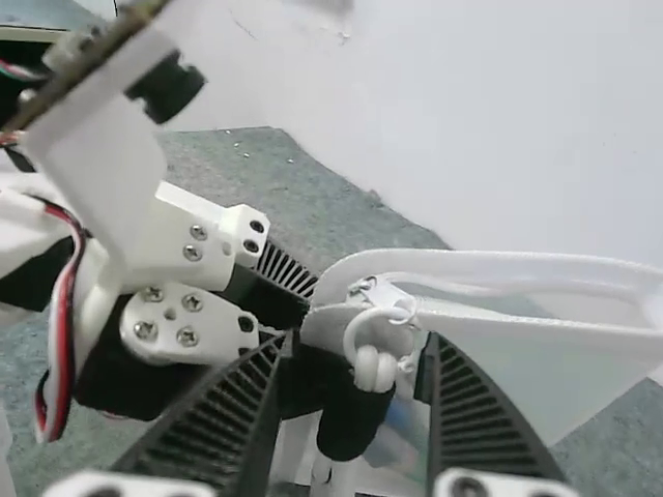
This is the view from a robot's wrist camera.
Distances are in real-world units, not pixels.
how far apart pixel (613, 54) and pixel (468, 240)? 229 mm
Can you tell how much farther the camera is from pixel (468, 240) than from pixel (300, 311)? 370 mm
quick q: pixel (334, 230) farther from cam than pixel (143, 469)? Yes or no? Yes
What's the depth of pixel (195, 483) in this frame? 77 mm
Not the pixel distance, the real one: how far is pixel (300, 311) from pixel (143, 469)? 100 mm
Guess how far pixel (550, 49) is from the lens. 449 mm
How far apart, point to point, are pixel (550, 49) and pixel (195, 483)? 492 mm
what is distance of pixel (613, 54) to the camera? 412 mm
